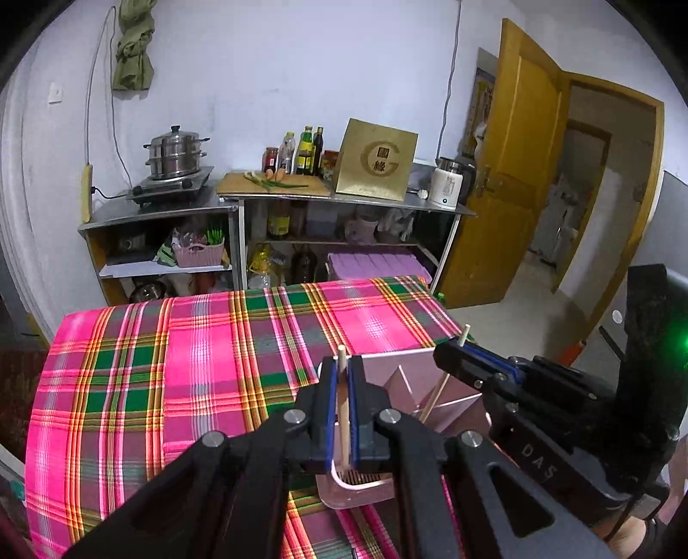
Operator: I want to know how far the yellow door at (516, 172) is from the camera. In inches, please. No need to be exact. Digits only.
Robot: 46
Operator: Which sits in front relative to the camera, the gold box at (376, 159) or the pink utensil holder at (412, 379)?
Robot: pink utensil holder
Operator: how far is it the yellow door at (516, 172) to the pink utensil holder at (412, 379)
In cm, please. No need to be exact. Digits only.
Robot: 157
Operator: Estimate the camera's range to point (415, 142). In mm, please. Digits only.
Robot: 903
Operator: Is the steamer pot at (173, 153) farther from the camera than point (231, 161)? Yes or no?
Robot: no
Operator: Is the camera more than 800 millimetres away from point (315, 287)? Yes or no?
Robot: no
